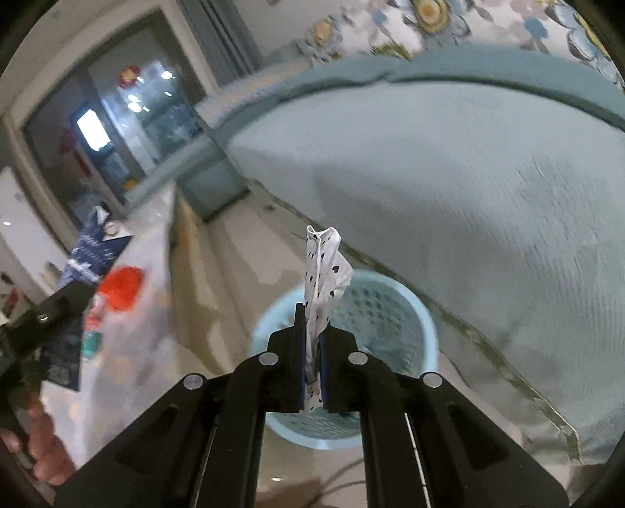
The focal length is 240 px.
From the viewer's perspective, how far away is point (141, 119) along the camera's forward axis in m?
1.70

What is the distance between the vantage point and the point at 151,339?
0.763ft

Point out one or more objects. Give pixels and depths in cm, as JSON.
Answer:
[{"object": "light blue perforated basket", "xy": [395, 313], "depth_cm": 36.5}]

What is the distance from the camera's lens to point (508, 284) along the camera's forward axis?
6.79 inches

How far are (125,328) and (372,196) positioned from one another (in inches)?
16.15

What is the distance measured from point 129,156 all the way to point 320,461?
8.931ft

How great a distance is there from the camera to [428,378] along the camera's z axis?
0.224ft

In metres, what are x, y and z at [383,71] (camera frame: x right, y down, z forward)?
(0.214, -0.556, 0.554)

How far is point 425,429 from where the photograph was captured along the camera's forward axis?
5.3 cm

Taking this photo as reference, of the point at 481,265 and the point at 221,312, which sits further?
the point at 221,312

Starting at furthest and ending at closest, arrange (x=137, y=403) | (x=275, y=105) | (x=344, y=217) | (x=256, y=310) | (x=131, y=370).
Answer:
(x=275, y=105) → (x=256, y=310) → (x=344, y=217) → (x=131, y=370) → (x=137, y=403)

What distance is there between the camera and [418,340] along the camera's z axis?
11.48 inches

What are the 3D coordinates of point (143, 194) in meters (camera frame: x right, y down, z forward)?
(-0.937, -0.331, 1.068)

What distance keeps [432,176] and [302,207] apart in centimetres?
40.5

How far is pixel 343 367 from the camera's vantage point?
0.261ft

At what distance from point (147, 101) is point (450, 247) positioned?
2776 mm

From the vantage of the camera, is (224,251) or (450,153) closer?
(450,153)

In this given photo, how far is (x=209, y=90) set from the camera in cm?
178.0
